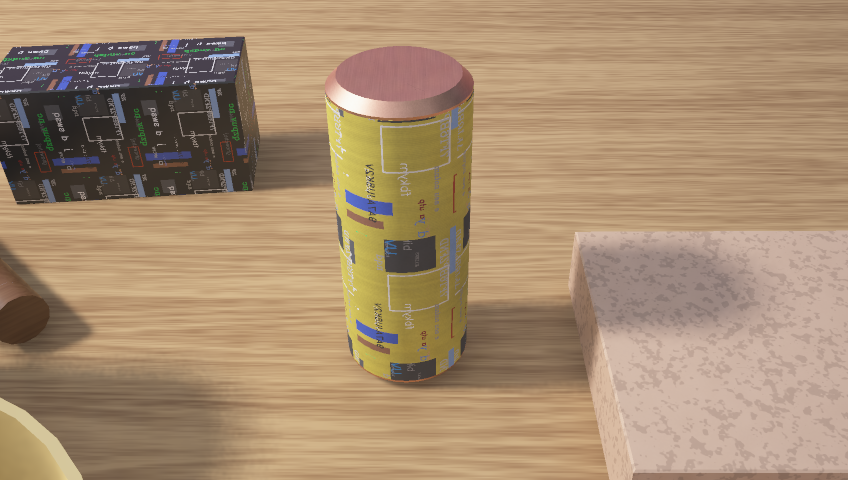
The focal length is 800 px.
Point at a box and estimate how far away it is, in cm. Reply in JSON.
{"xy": [127, 120], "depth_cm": 42.9}
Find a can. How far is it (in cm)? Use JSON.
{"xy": [403, 206], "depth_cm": 28.4}
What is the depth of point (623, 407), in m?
0.287
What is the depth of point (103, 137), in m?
0.434
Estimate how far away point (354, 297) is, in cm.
32.2
